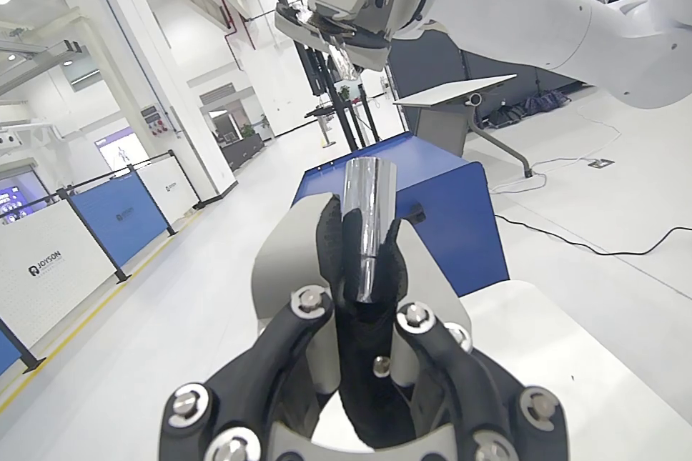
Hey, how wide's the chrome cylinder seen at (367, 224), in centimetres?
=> 1.6 cm
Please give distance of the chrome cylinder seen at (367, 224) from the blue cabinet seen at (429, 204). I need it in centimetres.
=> 53.6 cm
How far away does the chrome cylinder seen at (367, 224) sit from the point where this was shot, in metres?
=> 0.120 m
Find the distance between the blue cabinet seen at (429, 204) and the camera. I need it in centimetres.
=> 64.1 cm
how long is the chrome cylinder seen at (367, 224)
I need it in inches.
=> 2.0 in
